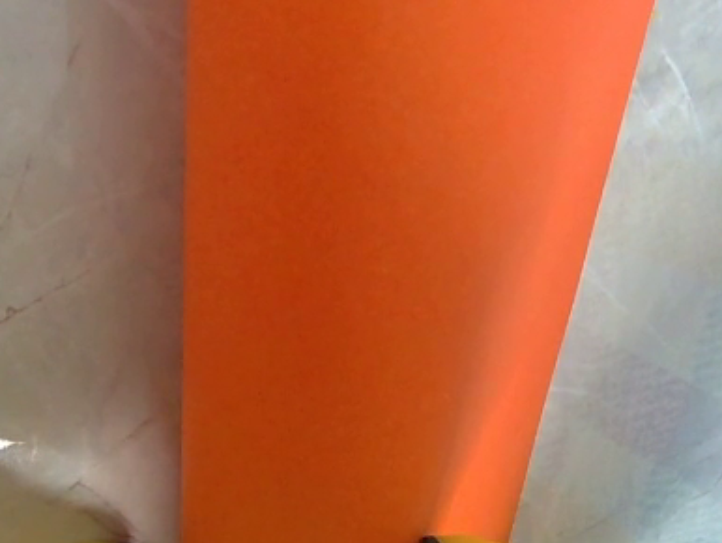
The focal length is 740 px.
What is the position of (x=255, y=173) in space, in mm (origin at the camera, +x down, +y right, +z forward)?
(-10, -11, 76)

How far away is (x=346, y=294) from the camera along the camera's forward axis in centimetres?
8.6

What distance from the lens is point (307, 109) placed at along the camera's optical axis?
7.6 cm

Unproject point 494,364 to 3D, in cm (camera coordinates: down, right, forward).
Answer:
(1.4, 2.0, 11.5)

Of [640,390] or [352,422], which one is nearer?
[352,422]

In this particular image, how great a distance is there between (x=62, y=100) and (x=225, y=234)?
2.2 cm

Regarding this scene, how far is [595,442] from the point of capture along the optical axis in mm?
168

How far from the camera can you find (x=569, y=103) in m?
0.108

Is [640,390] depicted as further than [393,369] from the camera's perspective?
Yes

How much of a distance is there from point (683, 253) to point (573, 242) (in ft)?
0.150

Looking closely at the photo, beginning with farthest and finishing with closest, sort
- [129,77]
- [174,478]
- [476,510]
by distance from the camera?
[476,510], [174,478], [129,77]

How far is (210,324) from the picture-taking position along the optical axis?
8.1cm

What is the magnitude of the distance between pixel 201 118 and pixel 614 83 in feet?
0.236

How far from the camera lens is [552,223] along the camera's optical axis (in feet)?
0.385

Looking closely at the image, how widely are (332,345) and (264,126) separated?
0.027 metres

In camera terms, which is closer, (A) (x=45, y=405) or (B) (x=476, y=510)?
(A) (x=45, y=405)

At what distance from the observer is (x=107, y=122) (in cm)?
6.7

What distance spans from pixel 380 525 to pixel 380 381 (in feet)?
0.069

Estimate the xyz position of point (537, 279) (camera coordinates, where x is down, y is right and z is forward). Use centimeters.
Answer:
(0.1, 2.7, 12.0)

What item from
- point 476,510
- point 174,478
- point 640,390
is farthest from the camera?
point 640,390

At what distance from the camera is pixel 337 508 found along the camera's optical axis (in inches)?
3.70

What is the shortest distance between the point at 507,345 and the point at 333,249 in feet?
0.151

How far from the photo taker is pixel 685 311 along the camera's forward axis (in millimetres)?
173
